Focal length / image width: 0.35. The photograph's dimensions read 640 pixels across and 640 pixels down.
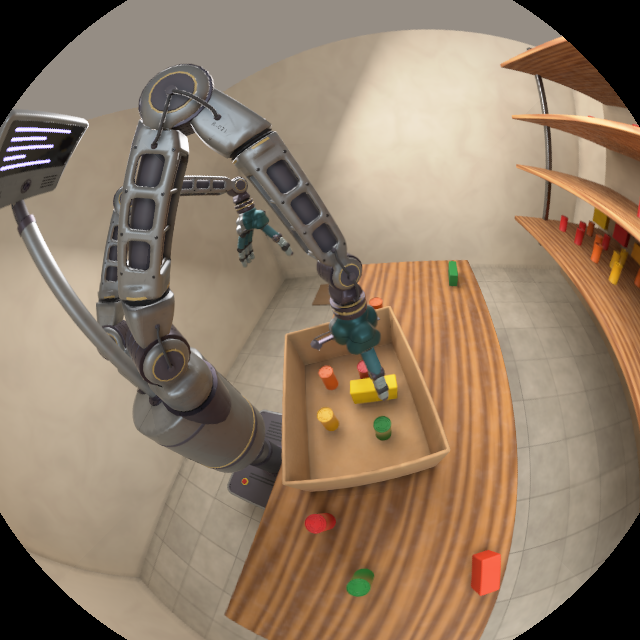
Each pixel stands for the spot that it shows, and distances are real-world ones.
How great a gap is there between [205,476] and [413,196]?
3.245 meters

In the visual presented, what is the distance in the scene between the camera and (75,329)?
0.814m

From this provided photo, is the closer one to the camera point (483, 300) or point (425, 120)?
point (483, 300)

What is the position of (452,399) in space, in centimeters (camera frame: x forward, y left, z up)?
(70.5, -49.5, -29.7)

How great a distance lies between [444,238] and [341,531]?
2.661 meters

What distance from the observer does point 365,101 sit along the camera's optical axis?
136.1 cm

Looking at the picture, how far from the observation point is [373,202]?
2.135 meters

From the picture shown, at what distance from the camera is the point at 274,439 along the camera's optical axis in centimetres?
124.1

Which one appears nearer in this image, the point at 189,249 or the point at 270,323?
the point at 189,249

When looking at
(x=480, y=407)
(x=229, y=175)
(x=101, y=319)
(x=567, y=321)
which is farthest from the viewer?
(x=229, y=175)

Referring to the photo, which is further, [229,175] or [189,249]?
[229,175]

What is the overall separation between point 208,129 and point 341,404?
89.7cm

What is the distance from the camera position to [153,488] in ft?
3.711

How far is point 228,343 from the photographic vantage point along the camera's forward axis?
2208mm

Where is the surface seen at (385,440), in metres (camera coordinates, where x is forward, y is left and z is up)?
(0.677, -0.226, -0.415)

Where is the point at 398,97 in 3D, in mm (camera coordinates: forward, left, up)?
(1243, -718, 2035)

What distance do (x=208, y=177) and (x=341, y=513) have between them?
49.50 inches

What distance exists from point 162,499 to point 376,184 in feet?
11.957

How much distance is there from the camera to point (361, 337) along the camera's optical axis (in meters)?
0.506

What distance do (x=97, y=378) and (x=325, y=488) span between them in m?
1.559

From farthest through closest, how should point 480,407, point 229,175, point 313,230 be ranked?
1. point 229,175
2. point 480,407
3. point 313,230

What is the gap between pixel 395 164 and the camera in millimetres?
1766

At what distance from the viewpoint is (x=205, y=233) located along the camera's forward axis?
1.878 m
